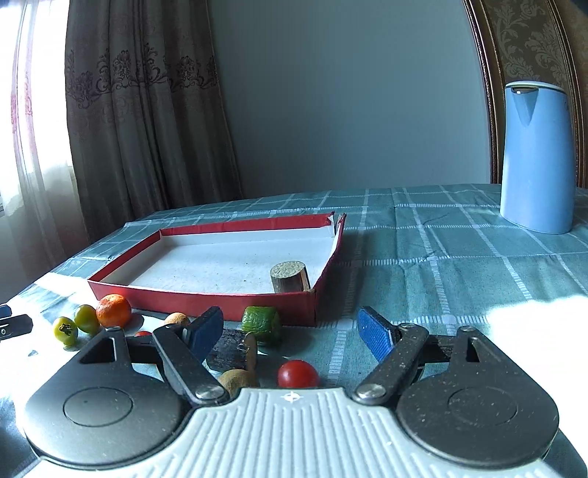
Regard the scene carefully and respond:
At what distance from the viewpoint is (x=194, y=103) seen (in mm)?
1143

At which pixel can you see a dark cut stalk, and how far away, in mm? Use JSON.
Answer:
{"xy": [230, 353], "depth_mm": 170}

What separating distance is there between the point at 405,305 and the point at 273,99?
47.45 inches

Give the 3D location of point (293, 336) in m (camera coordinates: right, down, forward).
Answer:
(0.001, 0.074, 0.215)

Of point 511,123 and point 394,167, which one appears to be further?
point 394,167

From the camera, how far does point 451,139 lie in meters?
0.852

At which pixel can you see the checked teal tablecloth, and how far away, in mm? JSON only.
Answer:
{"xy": [441, 257], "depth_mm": 277}

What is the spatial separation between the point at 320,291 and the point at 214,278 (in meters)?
0.148

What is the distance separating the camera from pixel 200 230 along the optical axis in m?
0.434

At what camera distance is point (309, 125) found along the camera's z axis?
1.130 m

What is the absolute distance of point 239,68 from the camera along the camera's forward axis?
3.808 ft

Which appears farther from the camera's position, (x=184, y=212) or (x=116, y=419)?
(x=184, y=212)

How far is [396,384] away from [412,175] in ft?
3.593

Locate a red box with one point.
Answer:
(206,303)

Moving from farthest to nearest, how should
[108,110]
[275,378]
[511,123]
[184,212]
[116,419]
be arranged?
[108,110] → [184,212] → [511,123] → [275,378] → [116,419]

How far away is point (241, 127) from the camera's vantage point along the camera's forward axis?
1300 millimetres

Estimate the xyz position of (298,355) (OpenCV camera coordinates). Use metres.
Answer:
(0.005, 0.083, 0.195)

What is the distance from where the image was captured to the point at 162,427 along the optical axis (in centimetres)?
4.2

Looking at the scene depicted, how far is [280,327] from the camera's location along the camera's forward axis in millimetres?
210

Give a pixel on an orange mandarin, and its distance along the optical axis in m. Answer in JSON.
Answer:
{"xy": [114, 311], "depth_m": 0.243}

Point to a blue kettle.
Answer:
(537,156)

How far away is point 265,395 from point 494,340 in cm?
19.0
